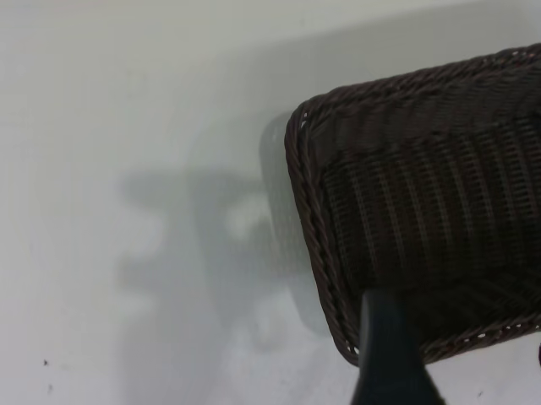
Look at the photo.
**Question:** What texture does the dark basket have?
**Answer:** Woven, with a braided rim

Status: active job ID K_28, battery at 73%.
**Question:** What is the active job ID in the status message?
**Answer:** The active job ID is K_28.

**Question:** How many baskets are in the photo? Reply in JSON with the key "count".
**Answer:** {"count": 1}

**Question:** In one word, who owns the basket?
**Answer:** Unknown

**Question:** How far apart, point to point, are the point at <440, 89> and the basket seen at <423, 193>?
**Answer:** A string stretched from the point at <440, 89> to the basket seen at <423, 193> would measure 12.3 centimetres.

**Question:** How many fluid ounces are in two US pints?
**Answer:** There are 32 US fluid ounces in two US pints.

